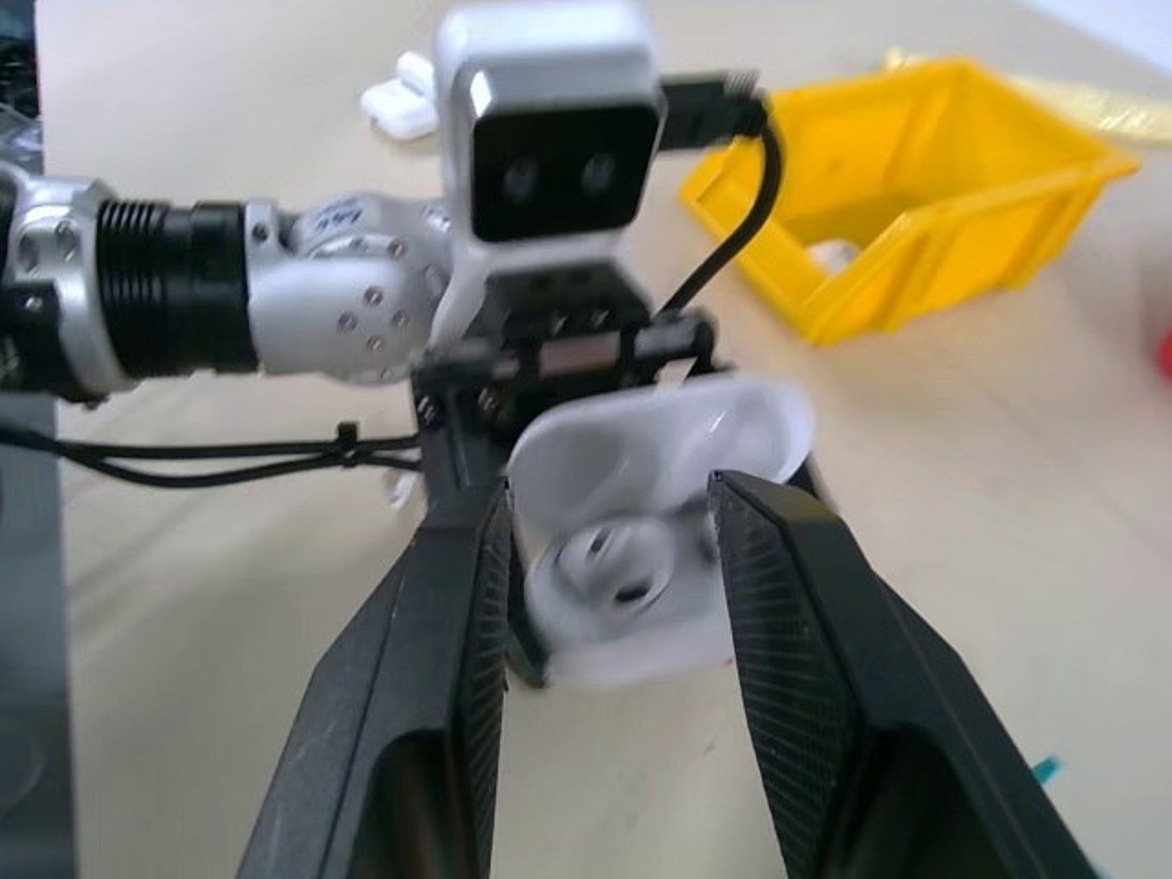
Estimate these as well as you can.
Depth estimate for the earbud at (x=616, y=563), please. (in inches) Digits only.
5.0
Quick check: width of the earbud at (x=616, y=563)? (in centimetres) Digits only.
2.1
